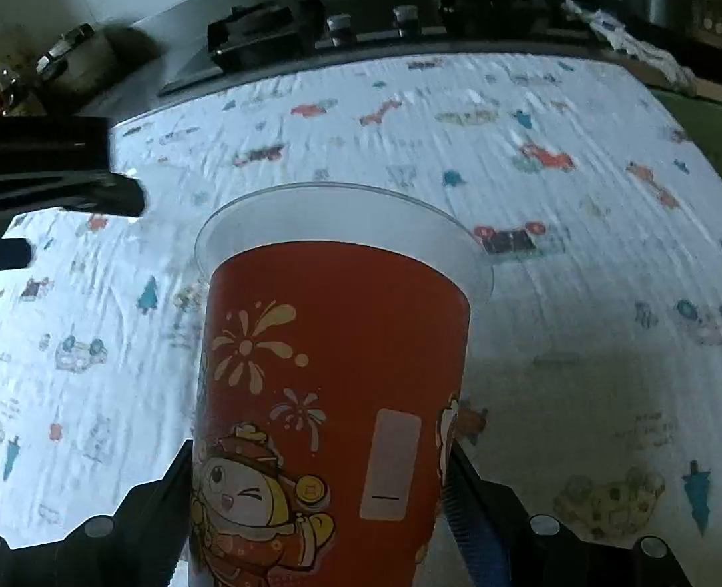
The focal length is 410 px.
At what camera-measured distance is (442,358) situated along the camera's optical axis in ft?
0.28

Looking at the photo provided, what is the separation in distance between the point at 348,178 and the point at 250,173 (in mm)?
84

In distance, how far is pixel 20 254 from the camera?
0.587ft

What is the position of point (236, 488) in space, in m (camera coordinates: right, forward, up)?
(-0.024, 0.071, -0.038)

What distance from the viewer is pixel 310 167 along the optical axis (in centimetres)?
29.3

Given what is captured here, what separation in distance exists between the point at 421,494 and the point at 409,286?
43mm

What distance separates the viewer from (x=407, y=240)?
0.09 metres

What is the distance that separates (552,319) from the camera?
0.18 m

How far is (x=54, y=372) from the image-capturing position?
0.712ft

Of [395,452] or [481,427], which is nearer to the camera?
[395,452]

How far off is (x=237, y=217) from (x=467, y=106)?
0.29 m

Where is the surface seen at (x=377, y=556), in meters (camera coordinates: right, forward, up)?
(0.004, 0.068, -0.051)

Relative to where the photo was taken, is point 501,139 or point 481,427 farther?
point 501,139

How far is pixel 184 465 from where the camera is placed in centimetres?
8.7

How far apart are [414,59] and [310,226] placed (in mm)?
417

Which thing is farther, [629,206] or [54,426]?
[629,206]

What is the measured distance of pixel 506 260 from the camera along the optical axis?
20.5 cm

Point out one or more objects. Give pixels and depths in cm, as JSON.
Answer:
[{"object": "red paper cup", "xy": [333, 421], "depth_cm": 7.3}, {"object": "patterned tablecloth", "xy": [585, 354], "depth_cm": 16.5}]
